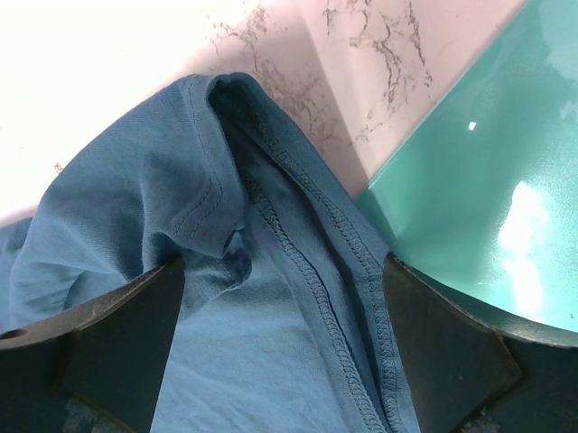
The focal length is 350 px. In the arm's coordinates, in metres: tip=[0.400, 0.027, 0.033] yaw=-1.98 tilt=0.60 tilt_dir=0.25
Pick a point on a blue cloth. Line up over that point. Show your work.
Blue cloth: pixel (208, 176)
Going straight down, the gripper lands at: (290, 257)
Gap right in the picture: about -0.028 m
Gap up in the picture: about 0.038 m
Picture right, in the arm's axes = (cos(yaw), sin(yaw)) = (cos(-1.98), sin(-1.98)) = (-0.398, -0.917)
Picture up, in the arm's axes = (-sin(yaw), cos(yaw)) = (0.917, -0.398)
Move = gap right * picture right + gap up * picture up = -0.028 * (-0.398, -0.917) + 0.038 * (0.917, -0.398) = (0.046, 0.011) m
New position = tip + move = (0.400, 0.027) + (0.046, 0.011) = (0.446, 0.038) m
Length of the move = sqrt(0.046^2 + 0.011^2) = 0.047 m
Already lined up (within 0.02 m)? 0.047 >= 0.02, so no
